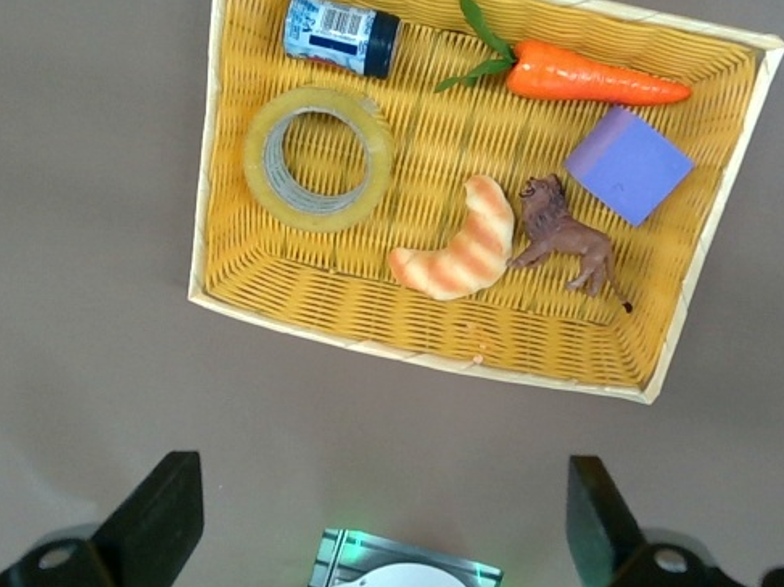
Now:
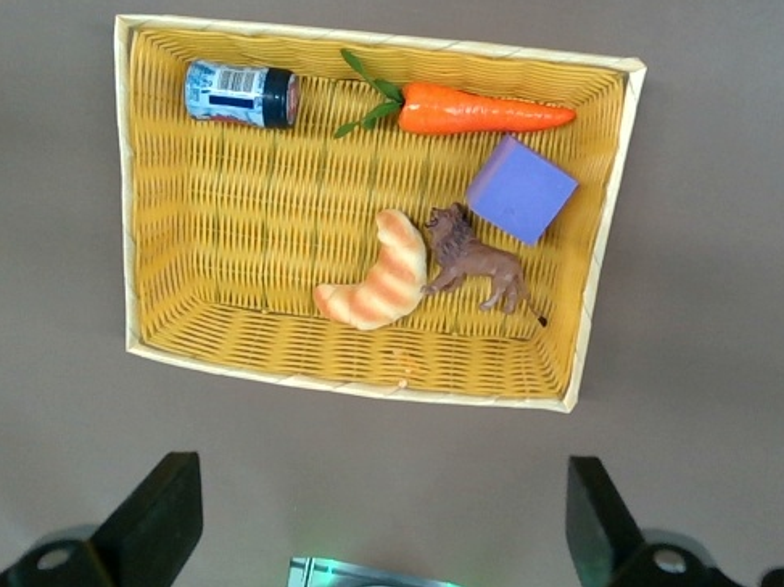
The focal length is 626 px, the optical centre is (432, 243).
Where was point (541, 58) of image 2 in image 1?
[677, 26]
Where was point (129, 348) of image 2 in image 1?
[191, 297]
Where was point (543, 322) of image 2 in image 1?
[628, 308]
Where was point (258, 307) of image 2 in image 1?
[325, 266]
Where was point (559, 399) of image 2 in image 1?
[640, 390]
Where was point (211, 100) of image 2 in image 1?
[312, 40]
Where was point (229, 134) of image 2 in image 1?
[319, 78]
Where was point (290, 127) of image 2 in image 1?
[385, 78]
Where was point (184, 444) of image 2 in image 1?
[227, 406]
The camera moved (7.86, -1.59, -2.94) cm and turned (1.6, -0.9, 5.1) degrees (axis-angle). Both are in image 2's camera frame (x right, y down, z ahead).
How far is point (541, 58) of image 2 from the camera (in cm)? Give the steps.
Same point in image 1: (677, 26)
Lens distortion: small
Without the rotation = (677, 26) rotated by (-1.6, 0.9, -5.1) degrees = (666, 23)
Parallax in x = 666 − 541 = 125 px
Pixels from centre = 666 − 432 = 234 px
Depth = (focal length × move right − pixels from centre × move ahead) / parallax = (626 × 7.86 − 234 × (-2.94)) / 125 = (4920.36 − (-687.96)) / 125 = 5608.32 / 125 = 44.9 cm
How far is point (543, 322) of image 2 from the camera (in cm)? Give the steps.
Same point in image 1: (628, 308)
Lens distortion: small
Without the rotation = (628, 308) rotated by (-1.6, 0.9, -5.1) degrees = (645, 308)
Parallax in x = 645 − 543 = 102 px
Pixels from centre = 645 − 432 = 213 px
Depth = (focal length × move right − pixels from centre × move ahead) / parallax = (626 × 7.86 − 213 × (-2.94)) / 102 = (4920.36 − (-626.22)) / 102 = 5546.58 / 102 = 54.4 cm
